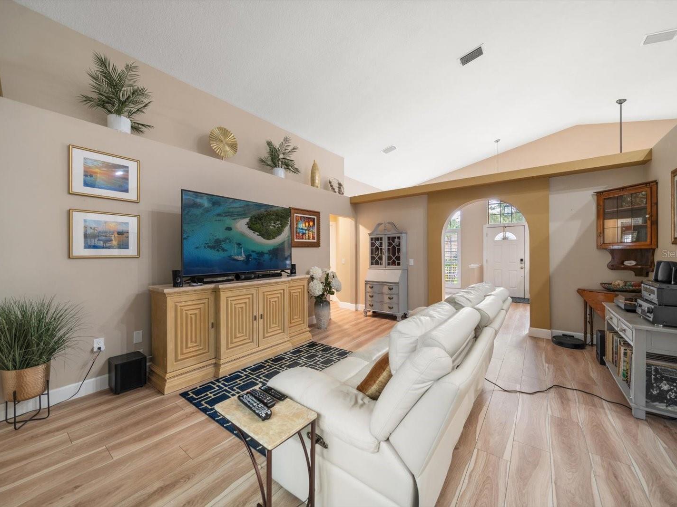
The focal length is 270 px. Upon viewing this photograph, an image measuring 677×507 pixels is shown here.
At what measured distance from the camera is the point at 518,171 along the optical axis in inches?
165

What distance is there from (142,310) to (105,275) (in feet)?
1.58

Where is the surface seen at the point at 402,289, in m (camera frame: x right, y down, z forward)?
(1.19, 0.68, 5.18)

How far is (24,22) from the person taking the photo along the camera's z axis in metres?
2.25

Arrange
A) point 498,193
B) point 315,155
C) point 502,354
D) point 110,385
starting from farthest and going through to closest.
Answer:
point 315,155 > point 498,193 > point 502,354 > point 110,385

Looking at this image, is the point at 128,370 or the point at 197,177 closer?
the point at 128,370

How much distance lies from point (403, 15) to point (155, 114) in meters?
2.88

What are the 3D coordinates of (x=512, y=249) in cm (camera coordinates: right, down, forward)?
(462, -10, 749)

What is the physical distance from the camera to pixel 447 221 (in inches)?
198

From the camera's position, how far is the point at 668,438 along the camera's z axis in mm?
1920

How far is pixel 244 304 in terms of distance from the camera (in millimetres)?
2985

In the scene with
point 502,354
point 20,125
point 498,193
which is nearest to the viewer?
point 20,125

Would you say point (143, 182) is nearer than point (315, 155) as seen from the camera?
Yes

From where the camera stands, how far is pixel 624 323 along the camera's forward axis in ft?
7.67

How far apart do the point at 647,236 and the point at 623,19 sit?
2.36 meters

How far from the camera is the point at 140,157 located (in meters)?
2.67

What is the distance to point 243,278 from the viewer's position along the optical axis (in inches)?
128

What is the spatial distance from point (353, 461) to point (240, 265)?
2541 millimetres

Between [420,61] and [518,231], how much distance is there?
5871 millimetres

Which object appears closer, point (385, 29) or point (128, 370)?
point (128, 370)

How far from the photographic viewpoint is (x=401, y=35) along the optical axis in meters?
2.90

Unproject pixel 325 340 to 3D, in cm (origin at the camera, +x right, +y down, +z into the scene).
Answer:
(-20, 127, 392)

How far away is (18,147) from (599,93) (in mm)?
7295
